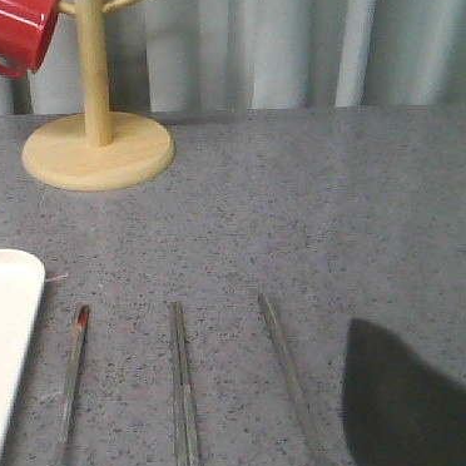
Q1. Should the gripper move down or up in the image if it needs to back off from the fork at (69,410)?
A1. up

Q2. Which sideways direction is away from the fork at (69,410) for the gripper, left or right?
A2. right

